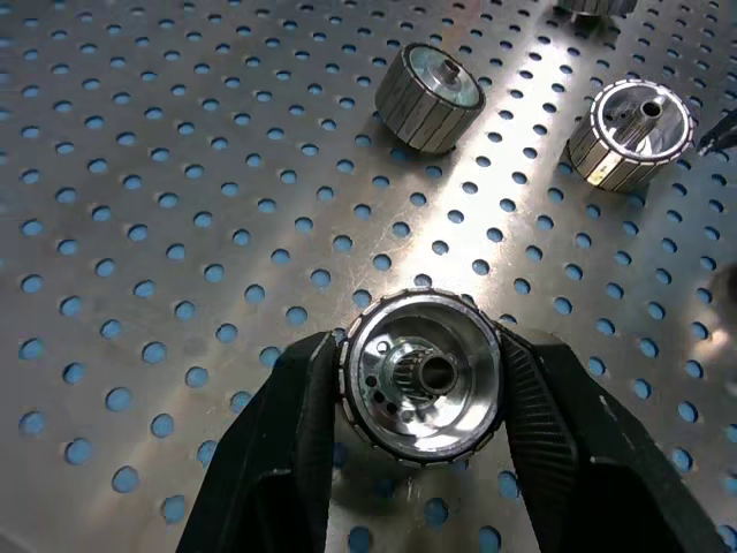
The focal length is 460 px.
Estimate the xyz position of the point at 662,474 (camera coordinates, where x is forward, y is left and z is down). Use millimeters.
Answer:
(62, -40, 27)

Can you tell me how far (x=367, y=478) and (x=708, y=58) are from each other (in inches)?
10.66

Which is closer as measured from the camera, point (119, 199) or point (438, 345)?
point (438, 345)

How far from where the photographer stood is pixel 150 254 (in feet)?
0.480

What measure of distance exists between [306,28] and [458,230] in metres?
0.125

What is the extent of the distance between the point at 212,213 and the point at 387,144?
73 mm

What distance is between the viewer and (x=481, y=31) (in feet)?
0.726

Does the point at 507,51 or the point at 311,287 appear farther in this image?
the point at 507,51

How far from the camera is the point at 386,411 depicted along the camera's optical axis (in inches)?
4.10

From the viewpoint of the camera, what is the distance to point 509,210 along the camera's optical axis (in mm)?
174

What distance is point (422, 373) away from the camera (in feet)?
0.318

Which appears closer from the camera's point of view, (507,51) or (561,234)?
(561,234)

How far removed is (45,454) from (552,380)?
12.6 cm

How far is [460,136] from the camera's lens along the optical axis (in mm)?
177

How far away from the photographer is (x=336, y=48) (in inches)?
8.03

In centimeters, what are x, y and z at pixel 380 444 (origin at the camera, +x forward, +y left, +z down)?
(10.0, -0.2, 3.6)

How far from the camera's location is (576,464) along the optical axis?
6.5 centimetres

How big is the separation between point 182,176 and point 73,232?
40 mm

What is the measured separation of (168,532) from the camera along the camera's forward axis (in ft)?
0.366

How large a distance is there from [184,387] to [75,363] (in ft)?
0.106

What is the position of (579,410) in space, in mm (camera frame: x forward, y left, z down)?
(70, -32, 20)

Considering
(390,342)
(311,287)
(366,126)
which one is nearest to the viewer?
(390,342)

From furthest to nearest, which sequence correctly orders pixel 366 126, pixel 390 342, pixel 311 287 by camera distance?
pixel 366 126
pixel 311 287
pixel 390 342
